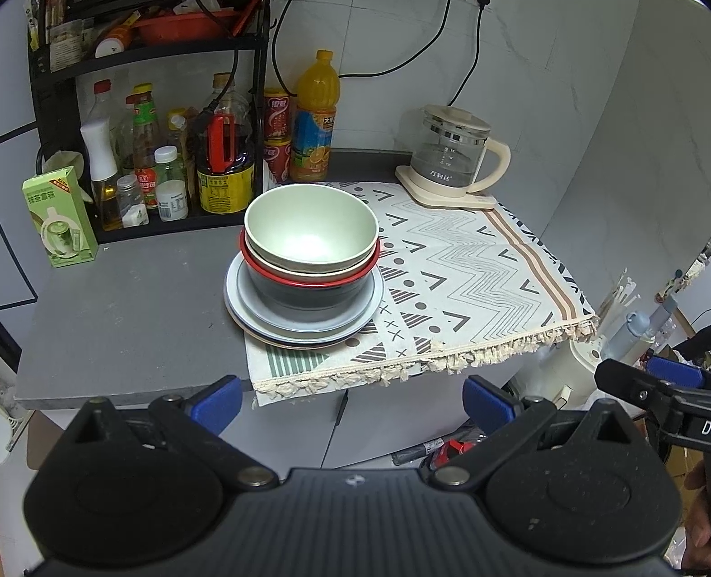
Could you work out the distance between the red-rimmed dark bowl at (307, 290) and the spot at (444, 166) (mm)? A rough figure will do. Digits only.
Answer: 458
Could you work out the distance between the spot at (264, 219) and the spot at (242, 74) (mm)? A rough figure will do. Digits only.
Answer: 368
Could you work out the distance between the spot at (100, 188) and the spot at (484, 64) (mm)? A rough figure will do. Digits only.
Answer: 872
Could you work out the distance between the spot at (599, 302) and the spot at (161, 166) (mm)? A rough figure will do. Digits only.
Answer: 1377
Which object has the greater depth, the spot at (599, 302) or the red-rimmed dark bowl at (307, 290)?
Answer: spot at (599, 302)
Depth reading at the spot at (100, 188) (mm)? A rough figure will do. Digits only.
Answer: 426
